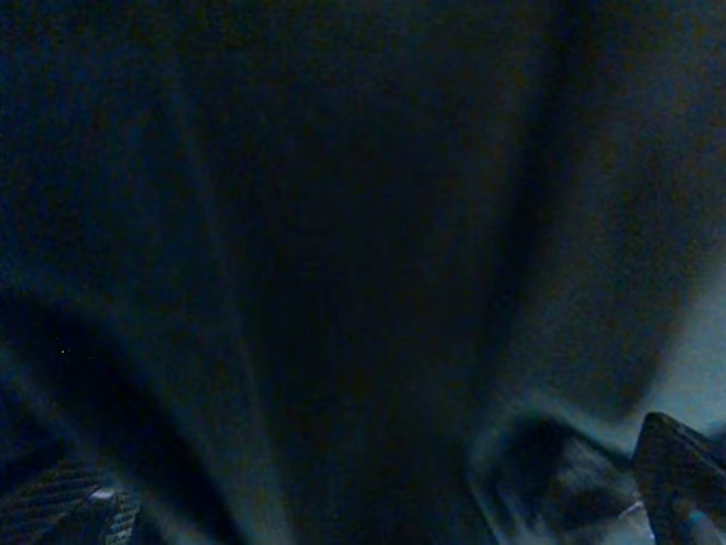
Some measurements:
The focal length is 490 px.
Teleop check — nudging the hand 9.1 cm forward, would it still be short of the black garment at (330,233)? No
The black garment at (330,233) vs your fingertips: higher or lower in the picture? Higher
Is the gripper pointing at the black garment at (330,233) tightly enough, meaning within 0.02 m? No
